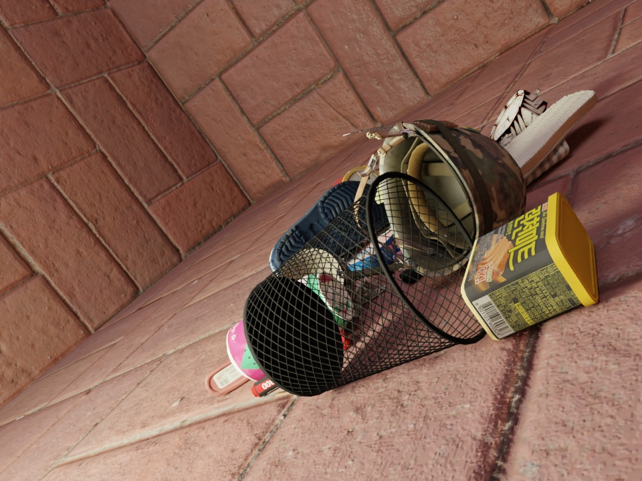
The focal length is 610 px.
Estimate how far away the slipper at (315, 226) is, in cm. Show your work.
Opposite edges: (269, 259), (358, 181)
Physical size across the view ≈ 20.1 cm
Apparent size = sqrt((358 - 269)^2 + (259 - 181)^2) = 118 px
Distance = focal length * physical size / apparent size = 610 * 20.1 / 118 = 103.9 cm
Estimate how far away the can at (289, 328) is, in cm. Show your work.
Opposite edges: (288, 277), (288, 392)
Physical size across the view ≈ 15.4 cm
Apparent size = 392 - 277 = 115 px
Distance = focal length * physical size / apparent size = 610 * 15.4 / 115 = 81.7 cm
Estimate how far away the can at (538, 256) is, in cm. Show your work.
Opposite edges: (470, 310), (590, 239)
Physical size across the view ≈ 13.4 cm
Apparent size = sqrt((590 - 470)^2 + (310 - 239)^2) = 139 px
Distance = focal length * physical size / apparent size = 610 * 13.4 / 139 = 58.8 cm
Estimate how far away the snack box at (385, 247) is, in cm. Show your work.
Opposite edges: (347, 267), (402, 253)
Physical size across the view ≈ 9.7 cm
Apparent size = sqrt((402 - 347)^2 + (267 - 253)^2) = 57 px
Distance = focal length * physical size / apparent size = 610 * 9.7 / 57 = 103.8 cm
